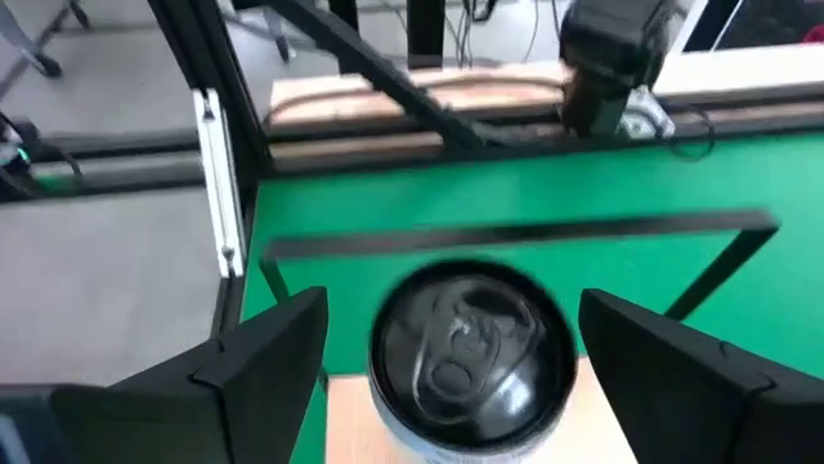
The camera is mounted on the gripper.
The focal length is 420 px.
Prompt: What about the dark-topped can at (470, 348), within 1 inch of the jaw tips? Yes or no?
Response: yes

